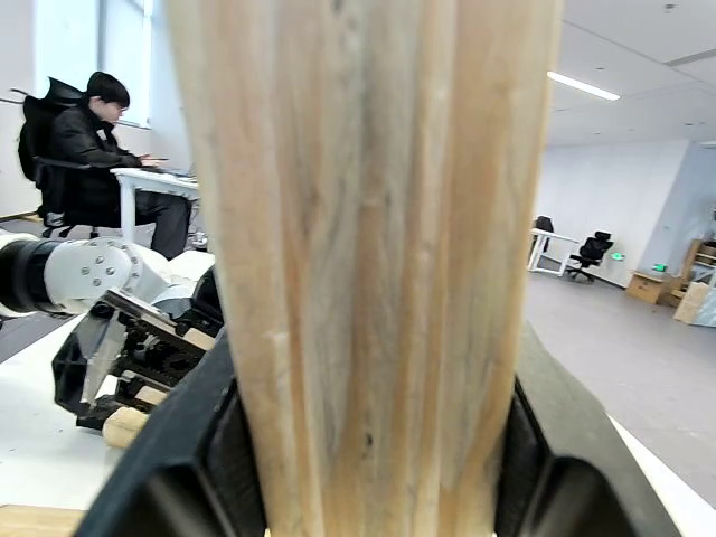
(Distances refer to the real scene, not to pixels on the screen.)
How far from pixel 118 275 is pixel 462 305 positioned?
289mm

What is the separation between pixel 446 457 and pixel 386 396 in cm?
1.7

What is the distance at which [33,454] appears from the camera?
9.41 inches

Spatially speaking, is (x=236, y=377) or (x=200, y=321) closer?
(x=236, y=377)

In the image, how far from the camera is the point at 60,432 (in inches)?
10.34

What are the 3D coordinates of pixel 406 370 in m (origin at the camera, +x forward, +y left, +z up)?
(0.060, -0.007, -0.015)

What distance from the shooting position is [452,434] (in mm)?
62

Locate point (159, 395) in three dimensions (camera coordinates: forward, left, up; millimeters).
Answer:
(191, 118, -62)

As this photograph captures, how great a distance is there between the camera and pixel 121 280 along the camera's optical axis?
0.259 meters

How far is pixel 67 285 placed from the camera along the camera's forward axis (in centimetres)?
24.9

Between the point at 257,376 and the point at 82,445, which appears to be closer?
the point at 257,376

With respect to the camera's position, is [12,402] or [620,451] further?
[12,402]

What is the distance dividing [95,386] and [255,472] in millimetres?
121

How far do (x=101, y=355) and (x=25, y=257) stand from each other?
17.9cm

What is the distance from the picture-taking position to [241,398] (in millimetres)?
60

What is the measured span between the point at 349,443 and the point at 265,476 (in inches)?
0.66

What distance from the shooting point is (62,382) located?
13.5 cm

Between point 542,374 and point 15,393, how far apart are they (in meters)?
0.405

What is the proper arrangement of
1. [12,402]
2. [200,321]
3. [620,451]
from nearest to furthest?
[620,451] < [200,321] < [12,402]

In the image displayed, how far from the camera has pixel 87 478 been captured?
0.772 feet

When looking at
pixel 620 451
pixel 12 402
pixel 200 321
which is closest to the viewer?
pixel 620 451

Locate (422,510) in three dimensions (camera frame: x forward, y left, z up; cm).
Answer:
(6.7, -1.0, -4.5)

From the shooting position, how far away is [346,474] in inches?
2.61
